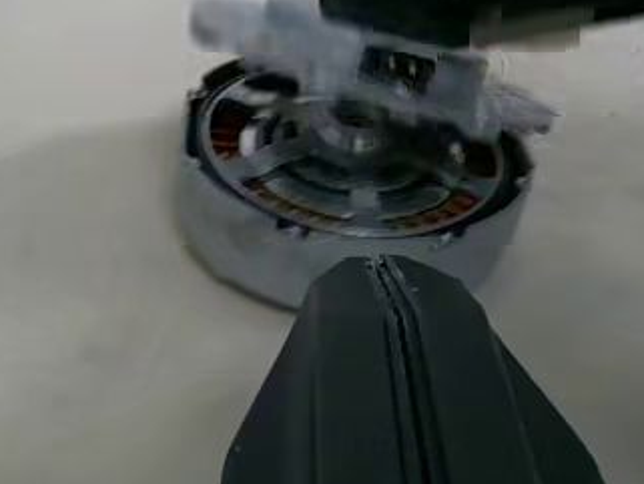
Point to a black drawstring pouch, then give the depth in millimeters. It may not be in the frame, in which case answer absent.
absent

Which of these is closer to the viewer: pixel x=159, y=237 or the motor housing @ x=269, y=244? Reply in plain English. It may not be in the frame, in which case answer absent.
The motor housing @ x=269, y=244 is closest.

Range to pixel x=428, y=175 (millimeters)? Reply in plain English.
Maybe 189 millimeters.

